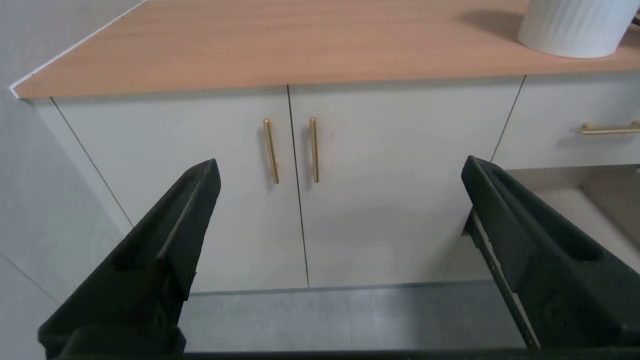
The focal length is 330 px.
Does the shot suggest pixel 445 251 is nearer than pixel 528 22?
No

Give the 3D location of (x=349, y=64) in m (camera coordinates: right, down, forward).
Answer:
(0.043, -0.195, 0.532)

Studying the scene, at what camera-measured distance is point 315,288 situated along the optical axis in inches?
42.32

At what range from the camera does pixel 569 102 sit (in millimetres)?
593

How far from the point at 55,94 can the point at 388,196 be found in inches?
25.48

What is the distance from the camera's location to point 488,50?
0.57m

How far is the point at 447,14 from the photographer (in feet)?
2.55

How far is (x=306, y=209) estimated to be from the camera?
751 millimetres

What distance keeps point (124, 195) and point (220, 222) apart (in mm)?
210

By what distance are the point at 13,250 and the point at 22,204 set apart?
2.89 inches

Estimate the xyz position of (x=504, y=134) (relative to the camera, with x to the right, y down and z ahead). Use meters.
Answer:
(0.356, -0.097, 0.638)

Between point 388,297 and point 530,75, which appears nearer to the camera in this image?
point 530,75

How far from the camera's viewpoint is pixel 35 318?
0.53m

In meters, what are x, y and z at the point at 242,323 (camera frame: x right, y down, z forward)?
(-0.253, 0.437, 1.007)

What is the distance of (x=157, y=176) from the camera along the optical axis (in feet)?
2.15

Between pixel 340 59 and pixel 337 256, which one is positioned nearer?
pixel 340 59

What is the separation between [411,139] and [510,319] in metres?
0.75

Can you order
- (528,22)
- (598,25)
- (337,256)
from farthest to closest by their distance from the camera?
1. (337,256)
2. (528,22)
3. (598,25)

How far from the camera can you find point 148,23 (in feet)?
2.50

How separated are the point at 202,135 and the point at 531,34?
60.9cm

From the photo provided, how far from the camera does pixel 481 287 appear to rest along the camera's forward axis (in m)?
1.07

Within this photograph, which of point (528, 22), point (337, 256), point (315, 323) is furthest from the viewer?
point (315, 323)

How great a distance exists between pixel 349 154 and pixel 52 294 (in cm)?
60.0
